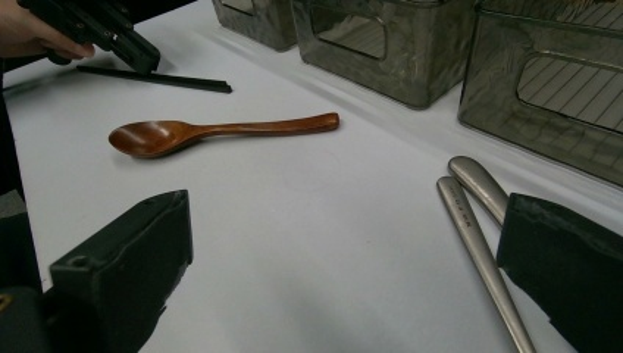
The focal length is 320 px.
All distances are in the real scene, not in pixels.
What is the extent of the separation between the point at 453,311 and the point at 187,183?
0.604ft

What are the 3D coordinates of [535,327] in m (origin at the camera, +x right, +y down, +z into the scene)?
(0.092, 0.062, 0.130)

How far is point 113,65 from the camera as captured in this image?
15.89 inches

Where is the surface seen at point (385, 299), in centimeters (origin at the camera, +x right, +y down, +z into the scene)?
(3.5, 5.8, 15.0)

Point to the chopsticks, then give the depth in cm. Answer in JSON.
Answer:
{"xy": [162, 78], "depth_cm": 34.3}

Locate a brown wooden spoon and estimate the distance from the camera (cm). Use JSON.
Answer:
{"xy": [206, 134], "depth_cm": 24.9}

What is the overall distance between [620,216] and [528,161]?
0.05m

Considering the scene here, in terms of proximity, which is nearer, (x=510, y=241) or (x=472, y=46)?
(x=510, y=241)

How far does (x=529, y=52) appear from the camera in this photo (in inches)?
6.45

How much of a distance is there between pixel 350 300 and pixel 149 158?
0.20m

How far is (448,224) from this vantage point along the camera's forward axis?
17.1 cm

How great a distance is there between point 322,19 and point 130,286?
26.6 cm

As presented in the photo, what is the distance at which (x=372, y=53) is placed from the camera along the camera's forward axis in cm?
24.4

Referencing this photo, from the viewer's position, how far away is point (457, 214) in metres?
0.17

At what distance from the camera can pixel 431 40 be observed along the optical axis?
20.3 centimetres

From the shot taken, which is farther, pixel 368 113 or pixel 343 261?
pixel 368 113

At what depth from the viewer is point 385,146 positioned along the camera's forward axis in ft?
0.72

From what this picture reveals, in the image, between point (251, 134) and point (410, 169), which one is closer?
point (410, 169)

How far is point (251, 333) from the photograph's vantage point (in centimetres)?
14.9
